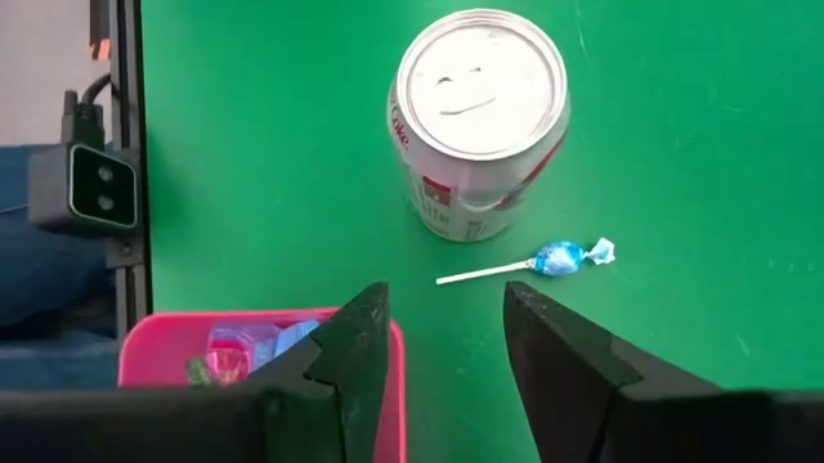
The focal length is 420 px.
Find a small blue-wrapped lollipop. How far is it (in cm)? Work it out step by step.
Pixel: (559, 259)
Opposite edges: (436, 282), (613, 247)
Size in pixels = √((613 - 436)² + (282 - 247)²) = 180 px
Real size ≈ 10.0 cm
Distance = focal length × real size / size in pixels = 420 × 10.0 / 180 = 23.3 cm
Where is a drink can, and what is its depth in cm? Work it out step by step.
Pixel: (479, 98)
Opposite edges: (398, 73), (543, 166)
Size in pixels = √((543 - 398)² + (166 - 73)²) = 172 px
Real size ≈ 5.7 cm
Distance = focal length × real size / size in pixels = 420 × 5.7 / 172 = 13.9 cm
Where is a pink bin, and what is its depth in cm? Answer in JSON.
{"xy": [168, 338], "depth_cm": 20.1}
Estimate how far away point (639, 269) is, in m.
0.234
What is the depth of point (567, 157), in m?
0.251
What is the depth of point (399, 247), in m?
0.250
